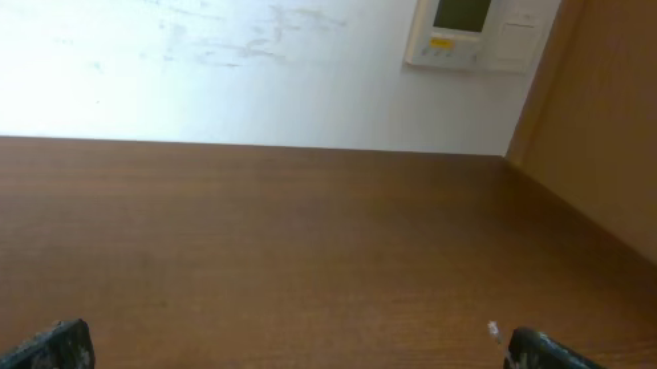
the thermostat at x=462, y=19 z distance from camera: 63 cm.
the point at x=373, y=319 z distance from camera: 36 cm.
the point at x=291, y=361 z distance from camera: 31 cm.
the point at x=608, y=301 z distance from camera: 45 cm.
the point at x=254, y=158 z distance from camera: 60 cm.
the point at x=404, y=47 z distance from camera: 63 cm.
